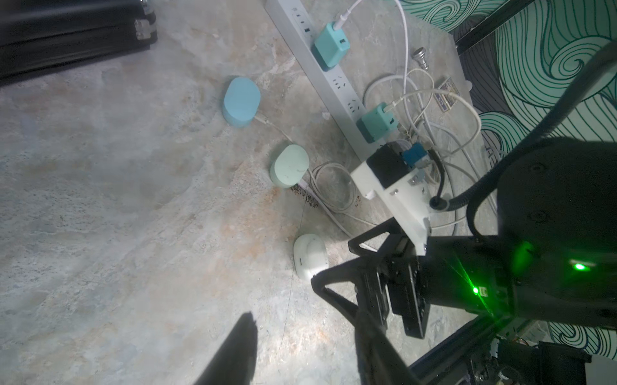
Can you tell me the distance from the gripper's fingers to the teal charger at x=331, y=46? 32.8 centimeters
Can you tell me the distance from the gripper's fingers to the white power strip at x=288, y=13? 39.2 centimeters
